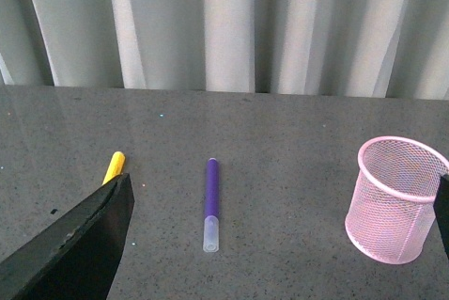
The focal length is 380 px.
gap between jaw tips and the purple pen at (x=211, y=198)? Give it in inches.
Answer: 13.3 in
